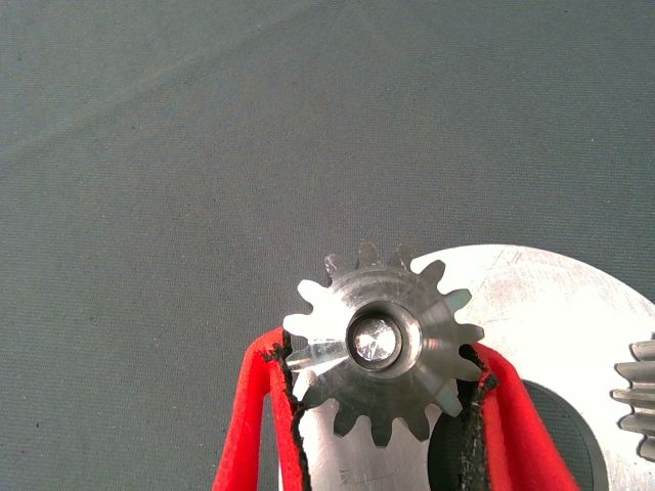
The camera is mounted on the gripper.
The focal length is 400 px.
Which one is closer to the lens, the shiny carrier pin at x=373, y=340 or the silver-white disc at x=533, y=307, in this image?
Pretty sure it's the shiny carrier pin.
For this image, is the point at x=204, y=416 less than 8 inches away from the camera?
Yes
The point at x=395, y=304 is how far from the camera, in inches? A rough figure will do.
Looks like 3 inches.
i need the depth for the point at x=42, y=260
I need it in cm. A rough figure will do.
Approximately 14 centimeters.
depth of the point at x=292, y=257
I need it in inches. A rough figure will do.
That's 6 inches.
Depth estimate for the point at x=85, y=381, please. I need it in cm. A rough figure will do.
13 centimeters.
